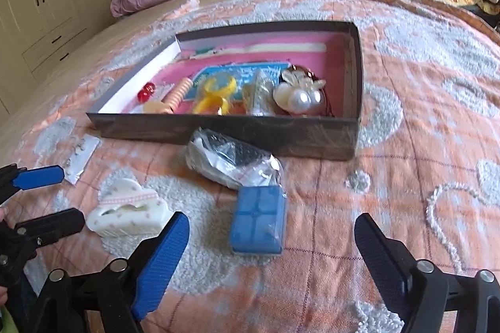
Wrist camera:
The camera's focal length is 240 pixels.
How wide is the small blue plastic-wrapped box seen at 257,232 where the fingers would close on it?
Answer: 3.2 cm
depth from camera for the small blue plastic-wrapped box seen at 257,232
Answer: 13.5 cm
